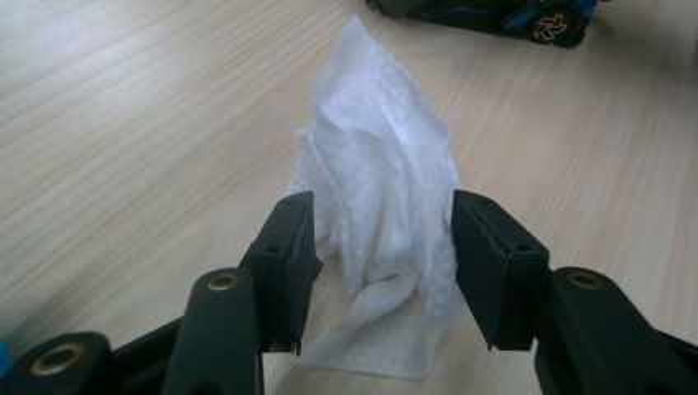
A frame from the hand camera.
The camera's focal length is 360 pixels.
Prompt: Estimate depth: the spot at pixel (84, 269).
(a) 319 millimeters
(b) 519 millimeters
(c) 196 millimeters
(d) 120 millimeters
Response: (d) 120 millimeters

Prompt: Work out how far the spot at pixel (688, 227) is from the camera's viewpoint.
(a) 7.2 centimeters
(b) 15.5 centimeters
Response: (b) 15.5 centimeters

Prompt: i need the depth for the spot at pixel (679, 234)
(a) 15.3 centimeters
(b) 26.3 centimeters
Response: (a) 15.3 centimeters

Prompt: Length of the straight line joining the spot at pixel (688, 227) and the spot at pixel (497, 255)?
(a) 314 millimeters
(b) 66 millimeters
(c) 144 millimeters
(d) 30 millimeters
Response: (c) 144 millimeters

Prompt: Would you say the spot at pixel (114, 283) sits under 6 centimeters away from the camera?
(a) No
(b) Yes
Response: (a) No

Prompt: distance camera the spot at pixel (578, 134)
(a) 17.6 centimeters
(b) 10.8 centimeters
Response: (a) 17.6 centimeters

